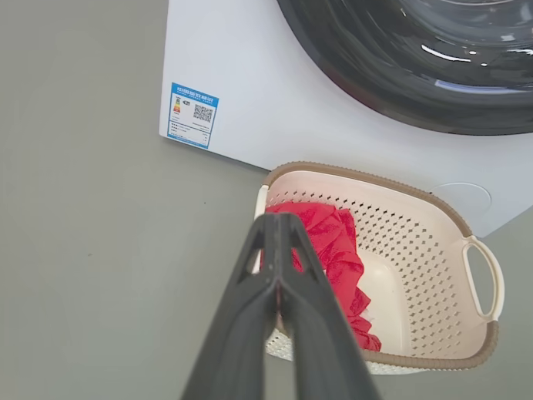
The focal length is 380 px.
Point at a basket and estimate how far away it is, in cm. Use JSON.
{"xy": [416, 264], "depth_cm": 57.0}
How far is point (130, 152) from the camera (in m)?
0.594
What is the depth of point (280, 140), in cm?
56.8
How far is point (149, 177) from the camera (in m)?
0.575
